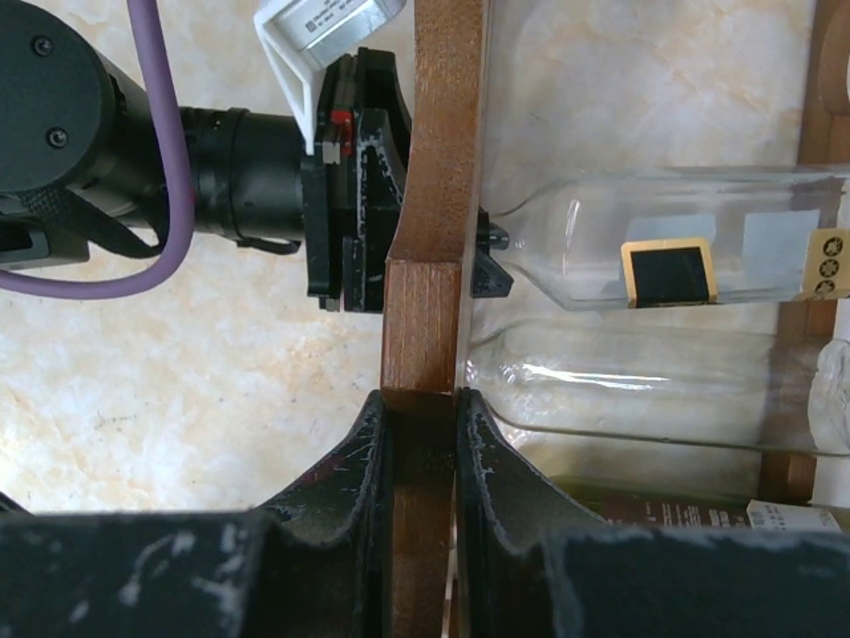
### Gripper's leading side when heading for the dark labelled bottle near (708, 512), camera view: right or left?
right

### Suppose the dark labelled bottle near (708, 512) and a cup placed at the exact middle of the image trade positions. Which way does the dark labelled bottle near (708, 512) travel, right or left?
left

